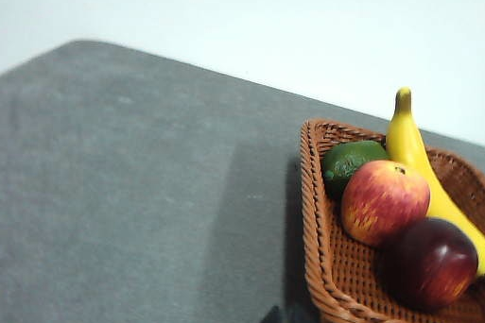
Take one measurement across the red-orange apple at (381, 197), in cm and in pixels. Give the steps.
True size ~ 7.5 cm
Endpoints: (342, 223), (419, 174)
Apparent size = sqrt((419 - 342)**2 + (223 - 174)**2) = 91 px
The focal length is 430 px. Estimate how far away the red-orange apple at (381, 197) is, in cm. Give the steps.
Depth = focal length * true size / apparent size = 430 * 7.5 / 91 = 35.4 cm
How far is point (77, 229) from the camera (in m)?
0.30
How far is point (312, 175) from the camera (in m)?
0.34
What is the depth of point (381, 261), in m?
0.35
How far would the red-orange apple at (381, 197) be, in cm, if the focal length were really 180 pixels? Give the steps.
Depth = focal length * true size / apparent size = 180 * 7.5 / 91 = 14.8 cm
